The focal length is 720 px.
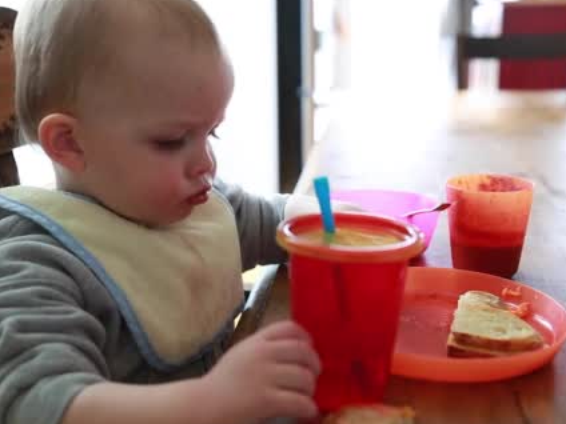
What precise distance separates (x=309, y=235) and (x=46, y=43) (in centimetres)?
34

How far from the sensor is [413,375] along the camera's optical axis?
0.61 meters

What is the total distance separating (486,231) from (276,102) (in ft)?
7.93

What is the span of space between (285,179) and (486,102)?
117 centimetres

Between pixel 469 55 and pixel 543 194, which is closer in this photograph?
pixel 543 194

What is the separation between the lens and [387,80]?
17.8 feet

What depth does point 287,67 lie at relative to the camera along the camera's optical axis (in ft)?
10.1

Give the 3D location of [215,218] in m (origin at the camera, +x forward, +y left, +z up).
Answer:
(0.86, 0.08, -0.01)

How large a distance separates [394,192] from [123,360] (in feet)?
1.61

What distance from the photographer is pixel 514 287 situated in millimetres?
768

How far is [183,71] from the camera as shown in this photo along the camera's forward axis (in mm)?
676

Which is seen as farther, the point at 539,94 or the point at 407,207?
the point at 539,94

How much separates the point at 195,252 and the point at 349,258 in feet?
1.08

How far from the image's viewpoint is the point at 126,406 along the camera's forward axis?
47 centimetres

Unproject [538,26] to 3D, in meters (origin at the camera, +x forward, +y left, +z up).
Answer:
(4.05, -1.42, 1.04)

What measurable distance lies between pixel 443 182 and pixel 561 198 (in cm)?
20

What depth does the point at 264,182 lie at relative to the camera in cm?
309

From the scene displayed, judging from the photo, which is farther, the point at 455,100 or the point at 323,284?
the point at 455,100

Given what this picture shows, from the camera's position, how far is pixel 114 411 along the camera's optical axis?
0.47m

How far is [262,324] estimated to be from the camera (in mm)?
711

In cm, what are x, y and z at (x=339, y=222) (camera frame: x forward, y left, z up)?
(58, -5, -1)

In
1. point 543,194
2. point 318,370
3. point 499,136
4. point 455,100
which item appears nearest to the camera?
point 318,370

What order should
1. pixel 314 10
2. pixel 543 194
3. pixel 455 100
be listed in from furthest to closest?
1. pixel 314 10
2. pixel 455 100
3. pixel 543 194
